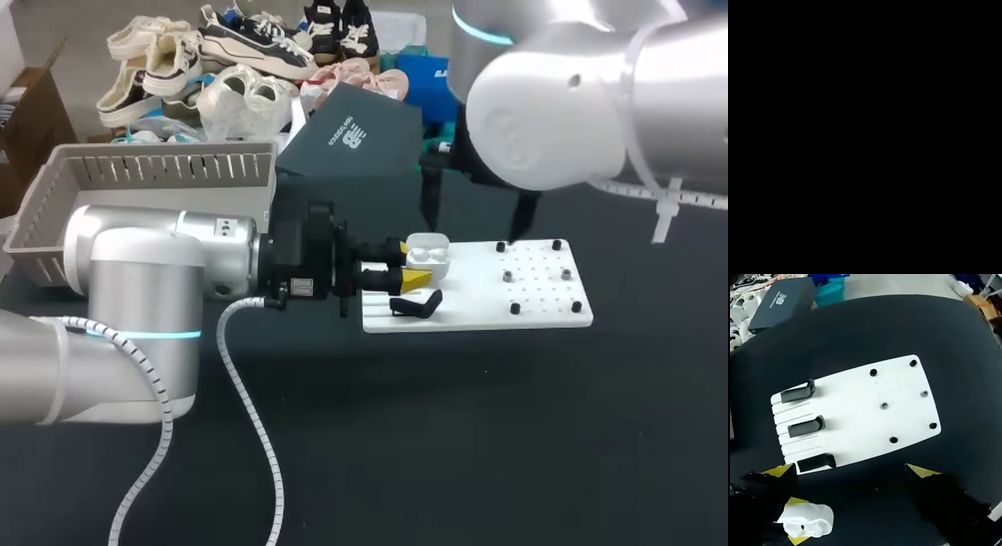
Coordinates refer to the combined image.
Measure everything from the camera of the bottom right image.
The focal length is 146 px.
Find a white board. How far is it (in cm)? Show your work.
Pixel: (865, 408)
Opposite edges: (842, 372), (867, 458)
Span in the image = √((867 - 842)² + (458 - 372)²) = 90 px
Actual span ≈ 15.9 cm
Distance from the camera = focal length · actual span / span in the image = 146 · 15.9 / 90 = 25.8 cm
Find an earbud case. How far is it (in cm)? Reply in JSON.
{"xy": [807, 521], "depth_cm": 9.5}
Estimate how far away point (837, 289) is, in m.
0.776
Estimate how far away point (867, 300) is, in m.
0.273
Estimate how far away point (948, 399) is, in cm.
24.7
